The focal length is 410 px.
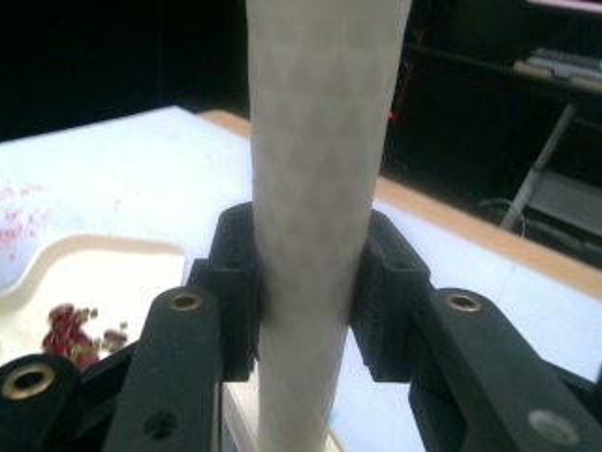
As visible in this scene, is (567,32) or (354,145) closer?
(354,145)

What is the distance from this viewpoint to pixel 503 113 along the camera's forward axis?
1.593 m

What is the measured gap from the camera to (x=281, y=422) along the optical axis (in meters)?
0.112

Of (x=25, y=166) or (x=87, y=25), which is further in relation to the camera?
(x=87, y=25)

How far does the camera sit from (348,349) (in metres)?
0.286

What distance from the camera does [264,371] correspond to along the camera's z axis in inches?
4.06

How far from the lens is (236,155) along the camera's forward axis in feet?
1.712

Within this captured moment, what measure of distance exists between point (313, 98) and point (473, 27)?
1.924m

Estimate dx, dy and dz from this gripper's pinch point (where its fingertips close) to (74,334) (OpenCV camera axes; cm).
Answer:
(-14.5, 6.3, 13.7)

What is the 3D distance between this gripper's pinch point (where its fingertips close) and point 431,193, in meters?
1.922

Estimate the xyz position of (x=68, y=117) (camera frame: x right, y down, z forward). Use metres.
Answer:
(-0.696, -0.325, 1.166)

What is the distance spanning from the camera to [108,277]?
30.1cm

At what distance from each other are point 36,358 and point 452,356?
6.3 centimetres

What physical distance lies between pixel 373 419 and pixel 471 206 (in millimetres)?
1681

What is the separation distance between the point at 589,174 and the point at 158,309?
1722 millimetres

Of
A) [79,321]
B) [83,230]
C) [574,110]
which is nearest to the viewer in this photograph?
[79,321]

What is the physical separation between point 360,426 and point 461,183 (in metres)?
1.716

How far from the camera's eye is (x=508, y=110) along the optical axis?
1572 mm

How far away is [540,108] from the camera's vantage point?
4.859ft

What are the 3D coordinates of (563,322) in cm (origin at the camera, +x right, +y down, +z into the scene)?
(21.4, 8.0, 35.3)

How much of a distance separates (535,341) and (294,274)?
0.316 meters

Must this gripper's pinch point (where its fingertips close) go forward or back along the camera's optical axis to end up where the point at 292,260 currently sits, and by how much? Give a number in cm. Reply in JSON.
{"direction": "back", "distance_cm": 3.3}

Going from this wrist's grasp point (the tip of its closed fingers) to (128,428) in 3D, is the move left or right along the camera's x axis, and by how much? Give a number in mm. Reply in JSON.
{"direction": "left", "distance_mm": 19}

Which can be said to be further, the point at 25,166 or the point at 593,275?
the point at 593,275

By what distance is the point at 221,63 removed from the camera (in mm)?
1481

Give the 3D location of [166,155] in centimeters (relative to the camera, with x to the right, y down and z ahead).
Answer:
(-16.6, -8.7, 49.1)

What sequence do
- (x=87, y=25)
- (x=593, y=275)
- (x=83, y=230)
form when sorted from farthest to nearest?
1. (x=87, y=25)
2. (x=593, y=275)
3. (x=83, y=230)
